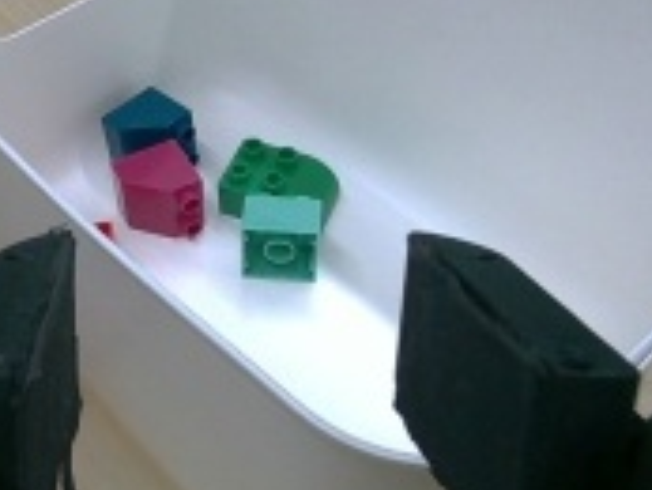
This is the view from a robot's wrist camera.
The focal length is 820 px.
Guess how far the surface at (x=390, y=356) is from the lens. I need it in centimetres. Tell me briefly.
Roughly 33.6 cm from the viewpoint.
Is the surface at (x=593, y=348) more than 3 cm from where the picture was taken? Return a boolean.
true
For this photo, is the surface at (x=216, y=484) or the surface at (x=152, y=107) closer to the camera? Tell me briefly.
I'd say the surface at (x=216, y=484).
